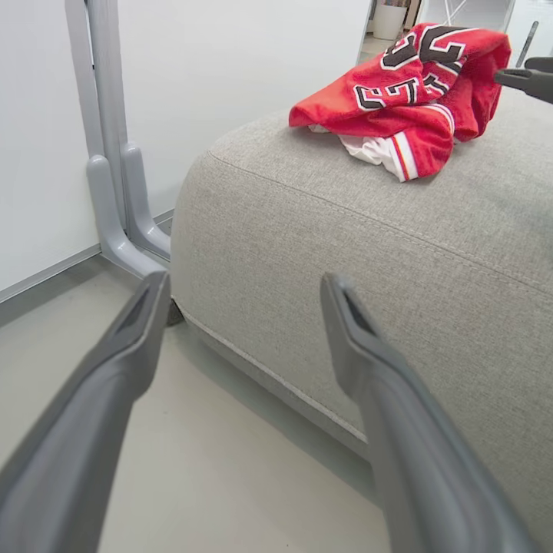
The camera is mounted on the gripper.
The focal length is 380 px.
The jersey at (402, 99) measures 161 mm across.
The depth of the grey metal post at (110, 153) is 602 mm.
The distance of the jersey at (402, 99) from the grey metal post at (110, 153) is about 442 mm.
